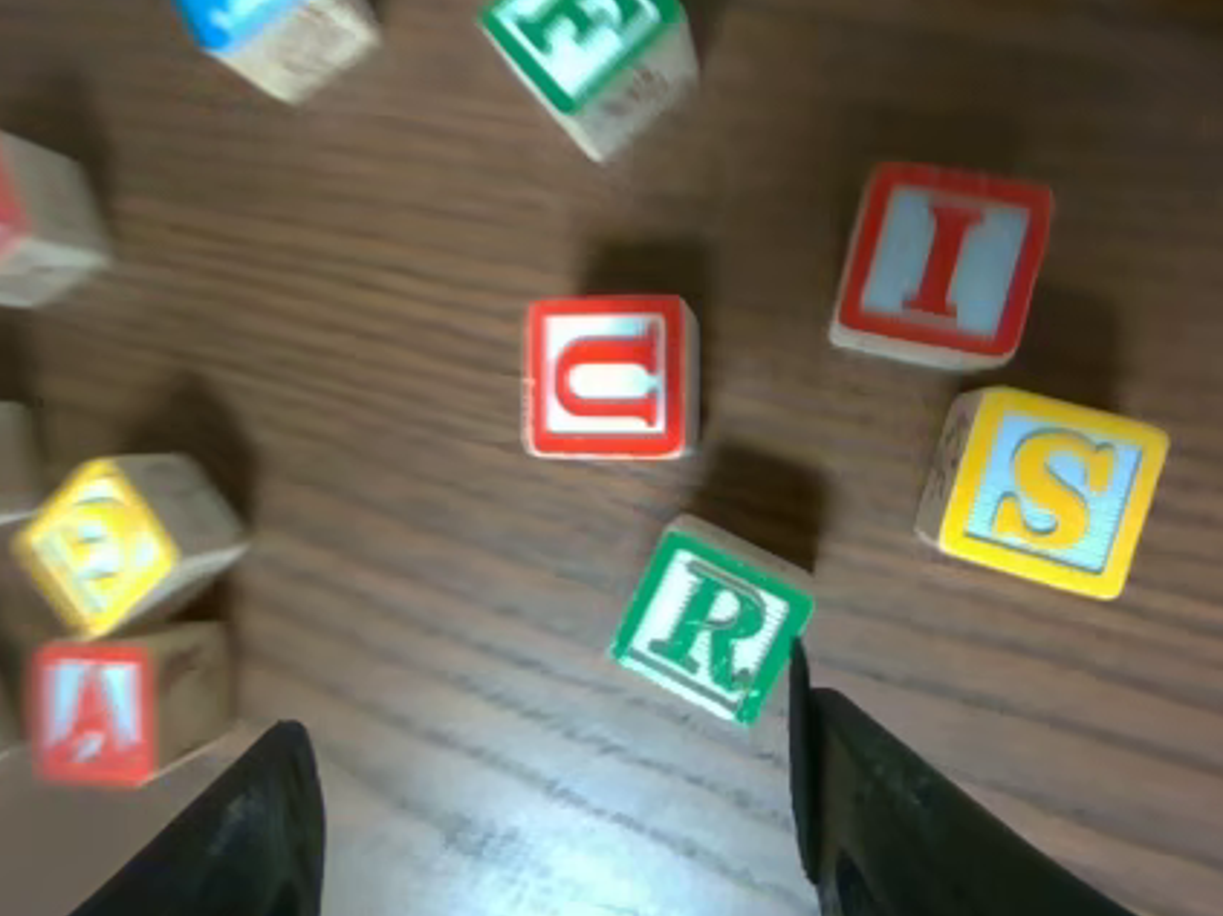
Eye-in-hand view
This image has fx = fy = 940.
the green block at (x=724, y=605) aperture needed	2.9 centimeters
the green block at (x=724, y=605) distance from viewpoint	17.2 centimeters
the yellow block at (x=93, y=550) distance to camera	20.5 centimeters
